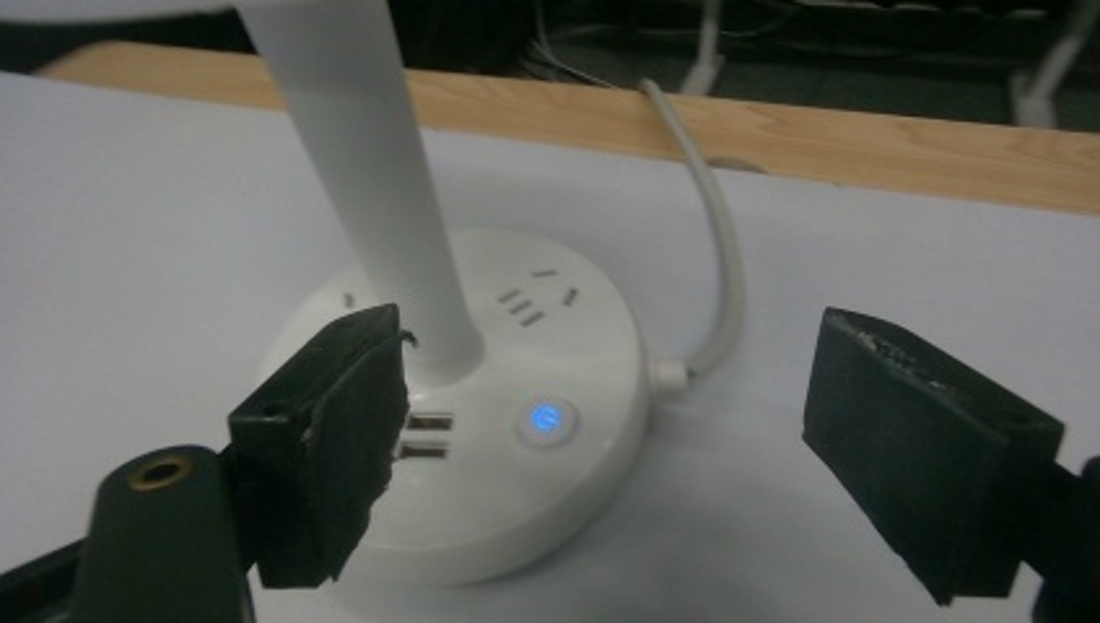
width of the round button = 1.4 centimetres
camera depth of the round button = 15.0 centimetres
